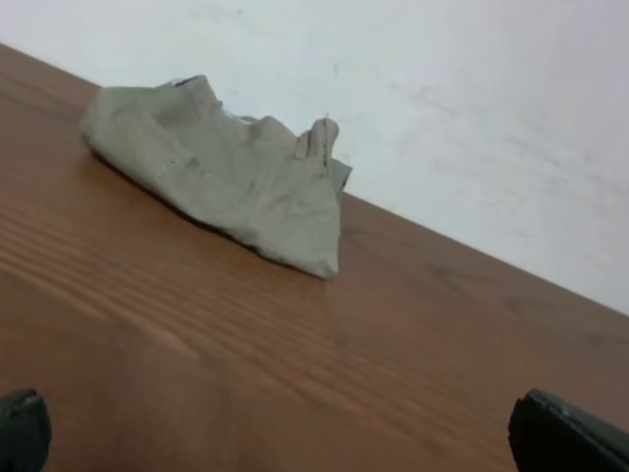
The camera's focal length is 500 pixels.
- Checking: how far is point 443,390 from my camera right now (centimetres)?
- Depth: 40 cm.
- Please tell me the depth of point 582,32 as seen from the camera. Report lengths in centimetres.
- The depth is 53 cm.
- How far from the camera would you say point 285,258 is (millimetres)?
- I'd estimate 438 mm.
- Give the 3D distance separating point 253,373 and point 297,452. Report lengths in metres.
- About 0.06 m.
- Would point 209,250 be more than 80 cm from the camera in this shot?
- No.
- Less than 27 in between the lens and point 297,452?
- Yes.
